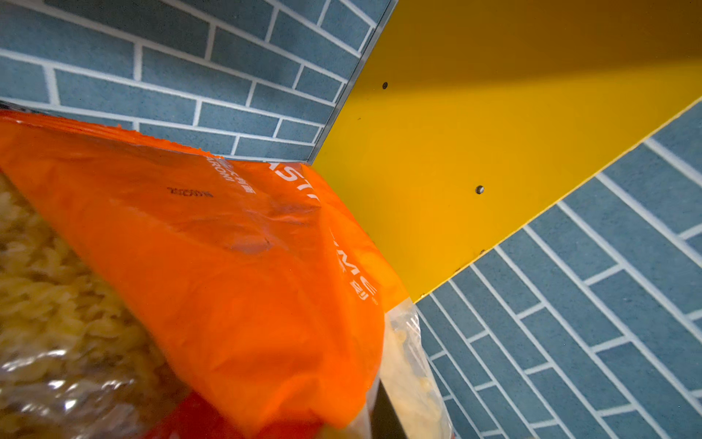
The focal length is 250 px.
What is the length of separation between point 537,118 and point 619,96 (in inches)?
1.32

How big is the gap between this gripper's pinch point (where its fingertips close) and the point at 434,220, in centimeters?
15.5

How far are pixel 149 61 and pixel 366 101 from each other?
0.747 feet

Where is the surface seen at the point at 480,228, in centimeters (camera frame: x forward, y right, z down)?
(18.5, 10.5, -0.8)

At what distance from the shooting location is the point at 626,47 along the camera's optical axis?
0.128 m

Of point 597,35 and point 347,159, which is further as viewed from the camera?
point 347,159

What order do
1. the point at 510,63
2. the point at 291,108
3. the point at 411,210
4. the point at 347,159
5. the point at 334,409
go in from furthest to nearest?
the point at 291,108
the point at 347,159
the point at 411,210
the point at 510,63
the point at 334,409

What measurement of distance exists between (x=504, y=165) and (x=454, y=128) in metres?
0.046

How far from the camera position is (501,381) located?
0.362 metres

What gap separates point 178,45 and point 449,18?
265 mm

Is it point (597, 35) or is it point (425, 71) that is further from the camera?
point (425, 71)

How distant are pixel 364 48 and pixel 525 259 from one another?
37.7cm

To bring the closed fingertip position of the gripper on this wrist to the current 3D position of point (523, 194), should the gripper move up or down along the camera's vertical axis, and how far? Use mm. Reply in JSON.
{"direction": "up", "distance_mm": 79}

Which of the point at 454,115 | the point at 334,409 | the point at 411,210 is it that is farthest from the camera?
the point at 411,210

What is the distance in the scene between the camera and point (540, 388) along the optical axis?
330 mm

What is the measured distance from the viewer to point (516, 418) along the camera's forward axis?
357 mm

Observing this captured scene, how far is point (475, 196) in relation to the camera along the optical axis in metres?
0.185

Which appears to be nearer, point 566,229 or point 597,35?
point 597,35

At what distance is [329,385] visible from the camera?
7.4 cm

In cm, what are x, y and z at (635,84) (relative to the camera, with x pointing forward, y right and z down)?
(12.7, 15.0, -7.5)

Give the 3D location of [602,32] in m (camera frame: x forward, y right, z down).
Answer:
(0.133, 0.140, -0.104)

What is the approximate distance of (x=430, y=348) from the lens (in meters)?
0.432

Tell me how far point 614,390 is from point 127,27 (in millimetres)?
619

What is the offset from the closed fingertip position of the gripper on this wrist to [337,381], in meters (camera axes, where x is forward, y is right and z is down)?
(-0.019, -0.001, -0.011)

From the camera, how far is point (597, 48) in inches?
5.30

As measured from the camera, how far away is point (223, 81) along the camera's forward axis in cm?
30.9

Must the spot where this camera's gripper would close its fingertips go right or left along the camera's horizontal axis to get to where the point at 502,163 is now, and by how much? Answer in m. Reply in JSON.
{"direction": "right", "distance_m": 0.113}
